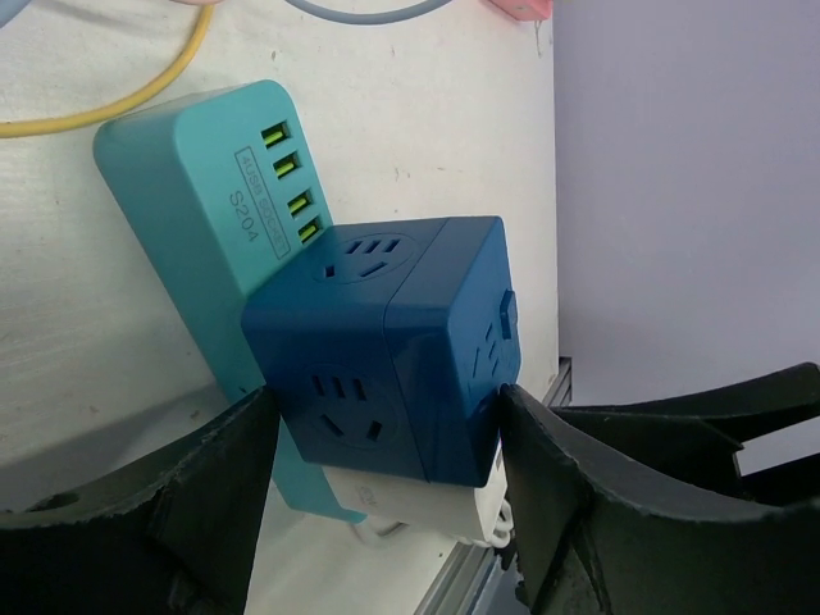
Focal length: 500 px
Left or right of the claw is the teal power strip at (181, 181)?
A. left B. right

A

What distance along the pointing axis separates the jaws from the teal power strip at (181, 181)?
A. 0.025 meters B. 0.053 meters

A

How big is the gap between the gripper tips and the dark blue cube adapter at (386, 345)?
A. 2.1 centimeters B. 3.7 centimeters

B

